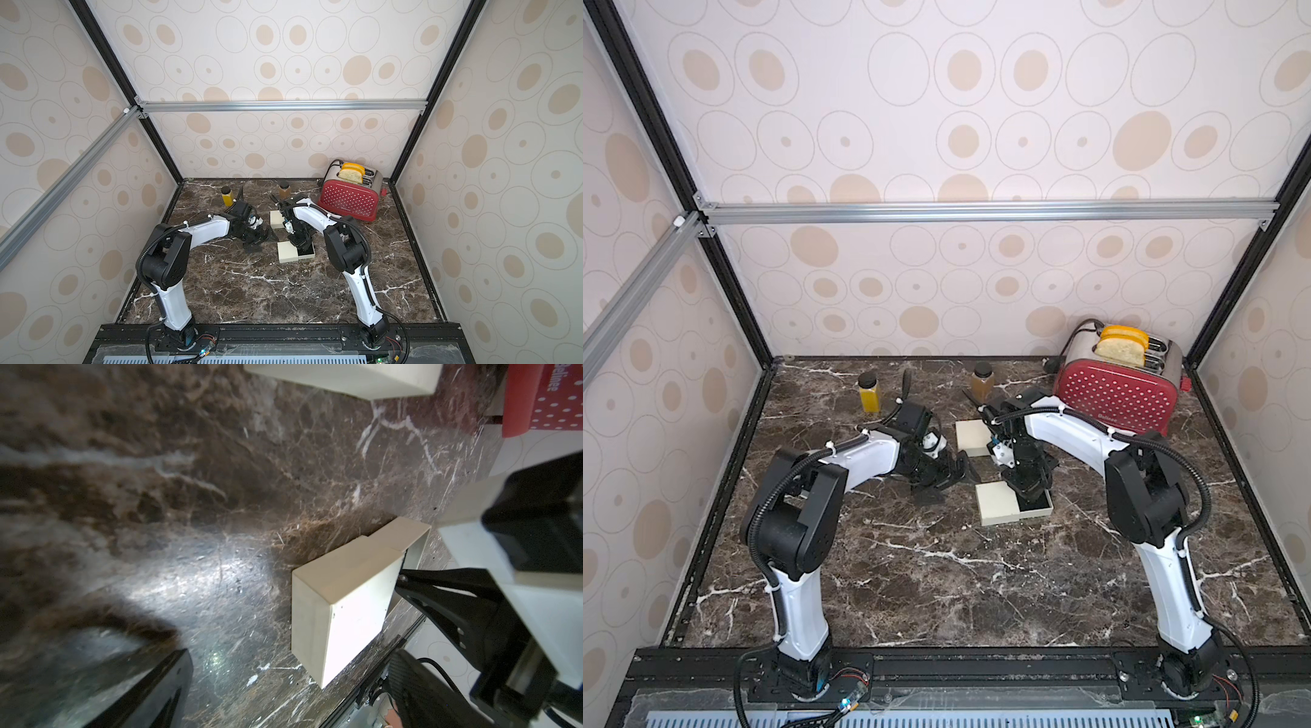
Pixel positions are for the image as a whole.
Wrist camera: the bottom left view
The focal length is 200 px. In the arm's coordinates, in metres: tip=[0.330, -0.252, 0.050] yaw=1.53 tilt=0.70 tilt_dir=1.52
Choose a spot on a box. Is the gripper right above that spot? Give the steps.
Box: at (339, 610)
Spot straight below the gripper: (247, 612)
Offset right in the image ≈ 0.040 m
Offset up in the image ≈ 0.005 m
Image right, in the arm's axes = (cos(yaw), sin(yaw)) = (cos(1.53), sin(1.53)) = (0.041, 0.999)
Image up, in the arm's axes = (-sin(yaw), cos(yaw)) = (-0.999, 0.041)
Move = offset right × image right + offset up × image up = 0.040 × (0.041, 0.999) + 0.005 × (-0.999, 0.041) = (-0.003, 0.040) m
New position = tip + move = (0.330, -0.252) + (-0.003, 0.040) = (0.327, -0.212) m
Distance to move = √((-0.003)² + 0.040²) = 0.040 m
Lined up (within 0.02 m)? 0.040 ≥ 0.02, so no
